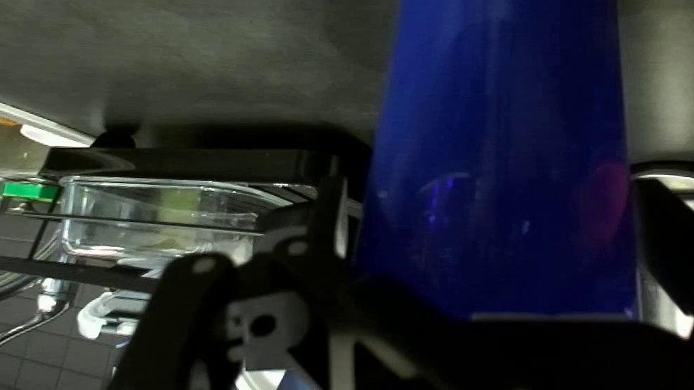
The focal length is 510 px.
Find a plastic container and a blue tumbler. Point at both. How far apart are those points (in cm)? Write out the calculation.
Plastic container: pixel (211, 211), depth ≈ 34.9 cm
Blue tumbler: pixel (499, 223), depth ≈ 11.2 cm
Offset in the image plane ≈ 15.0 cm
Depth offset = 34.9 − 11.2 = 23.7 cm
Distance = √(offset in the image plane² + depth offset²) = √(15.0² + 23.7²) = 28.0 cm
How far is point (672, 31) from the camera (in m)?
0.191
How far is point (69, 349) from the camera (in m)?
0.844
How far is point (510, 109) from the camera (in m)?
0.120
